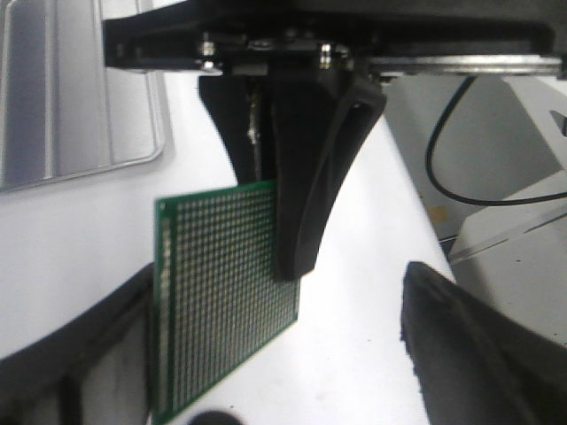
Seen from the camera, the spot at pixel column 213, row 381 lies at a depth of 12.7 centimeters.
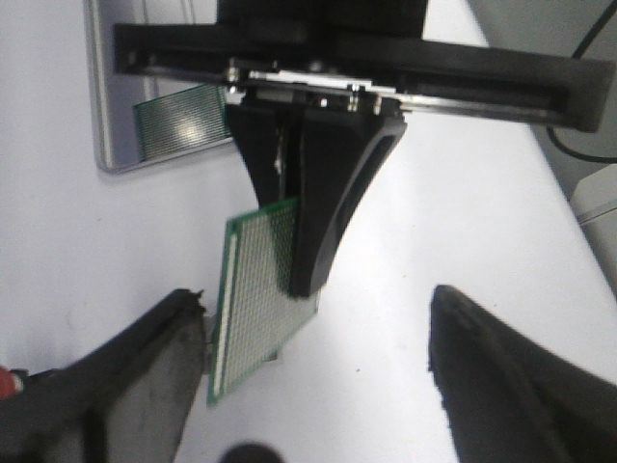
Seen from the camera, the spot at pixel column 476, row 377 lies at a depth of 9.5 centimeters.
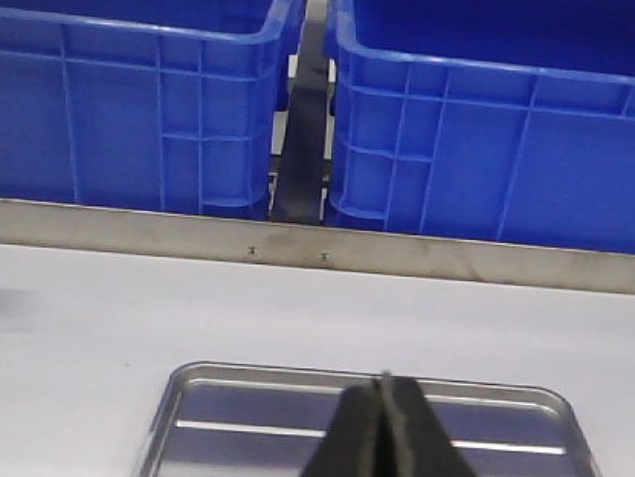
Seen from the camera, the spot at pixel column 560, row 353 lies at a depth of 51.2 centimeters.
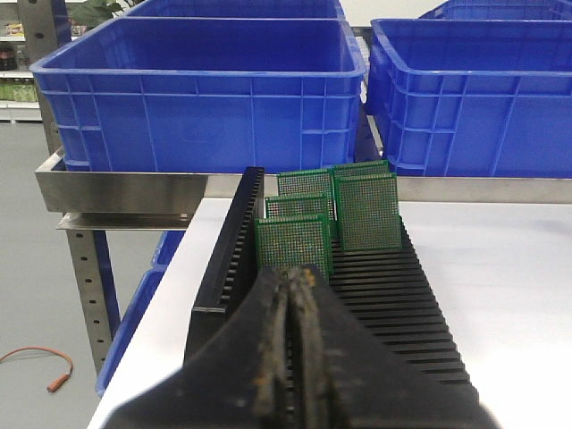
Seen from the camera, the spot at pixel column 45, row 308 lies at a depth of 159.8 centimeters.
